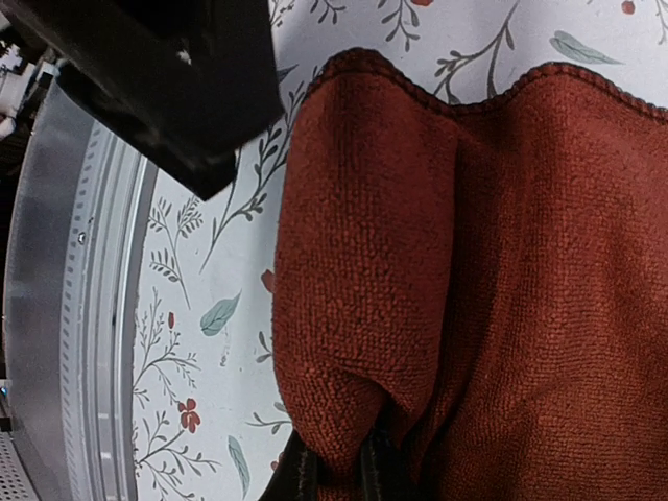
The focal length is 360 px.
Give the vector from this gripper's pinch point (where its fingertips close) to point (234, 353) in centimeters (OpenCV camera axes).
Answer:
(-4.4, -0.8, 4.9)

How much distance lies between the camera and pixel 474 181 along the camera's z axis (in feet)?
0.318

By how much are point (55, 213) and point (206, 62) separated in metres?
0.363

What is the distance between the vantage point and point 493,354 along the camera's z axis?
86 mm

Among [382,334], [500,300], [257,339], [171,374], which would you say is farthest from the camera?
[171,374]

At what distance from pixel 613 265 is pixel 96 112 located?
16.4 cm

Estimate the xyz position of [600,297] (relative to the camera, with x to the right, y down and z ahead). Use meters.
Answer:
(0.066, 0.012, 0.071)

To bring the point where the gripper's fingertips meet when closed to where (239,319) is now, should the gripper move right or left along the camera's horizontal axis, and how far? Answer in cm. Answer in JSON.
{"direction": "left", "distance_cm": 4.1}

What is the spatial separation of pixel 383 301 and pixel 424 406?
0.109 ft

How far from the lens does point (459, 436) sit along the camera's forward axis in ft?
0.285

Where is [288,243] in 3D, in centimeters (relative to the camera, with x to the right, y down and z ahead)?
(-1.0, -0.1, 7.5)

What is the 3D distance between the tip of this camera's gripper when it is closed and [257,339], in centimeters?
5.7

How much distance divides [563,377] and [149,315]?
191 mm

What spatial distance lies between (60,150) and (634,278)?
48.6 centimetres

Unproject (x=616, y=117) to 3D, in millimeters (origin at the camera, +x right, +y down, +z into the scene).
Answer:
(76, -35, 71)

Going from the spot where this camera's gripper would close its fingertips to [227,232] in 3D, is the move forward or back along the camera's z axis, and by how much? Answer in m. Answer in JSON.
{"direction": "forward", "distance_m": 0.060}

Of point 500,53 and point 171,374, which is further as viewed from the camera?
point 171,374

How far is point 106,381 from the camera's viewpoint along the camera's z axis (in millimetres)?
198

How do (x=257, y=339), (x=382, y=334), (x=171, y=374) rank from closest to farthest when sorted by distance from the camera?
(x=382, y=334), (x=257, y=339), (x=171, y=374)

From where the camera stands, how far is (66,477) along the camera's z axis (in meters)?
0.245

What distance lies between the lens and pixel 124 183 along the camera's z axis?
21.1 cm

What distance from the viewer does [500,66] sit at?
0.103 m

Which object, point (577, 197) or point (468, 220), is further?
point (468, 220)

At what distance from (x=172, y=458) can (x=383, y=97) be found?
0.198 meters

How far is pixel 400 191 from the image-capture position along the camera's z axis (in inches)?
2.87

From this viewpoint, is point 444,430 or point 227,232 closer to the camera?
point 444,430

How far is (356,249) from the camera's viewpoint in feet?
0.223
